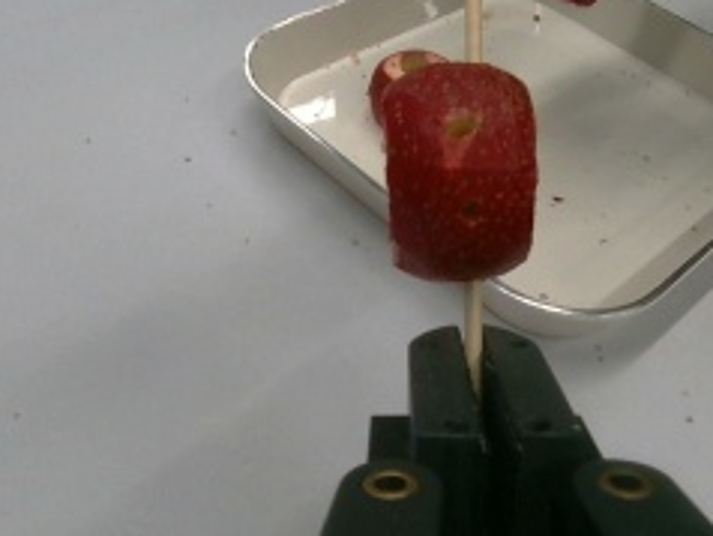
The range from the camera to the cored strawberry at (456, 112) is 7 centimetres.
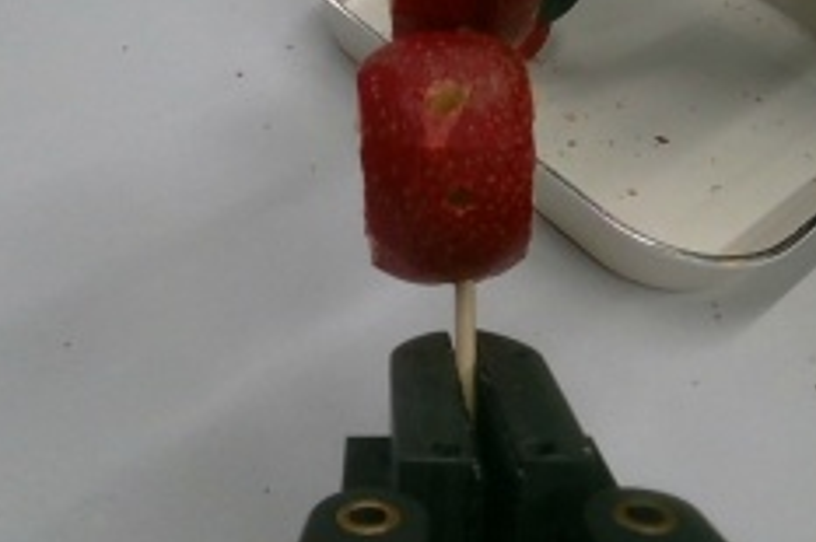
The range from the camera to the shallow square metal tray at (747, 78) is 22 centimetres.
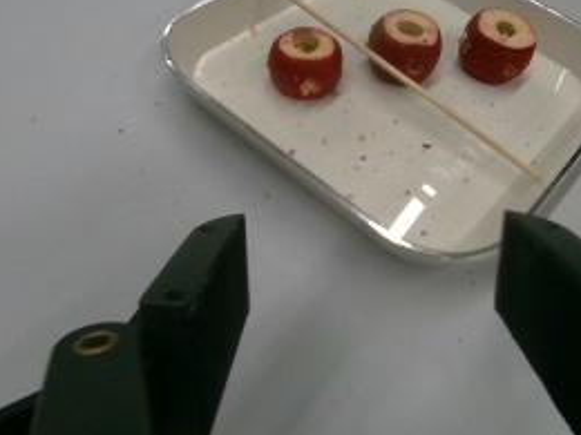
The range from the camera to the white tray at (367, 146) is 18 centimetres.
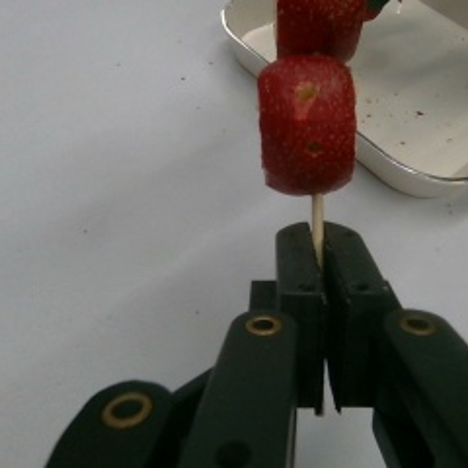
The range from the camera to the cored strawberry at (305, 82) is 7 centimetres.
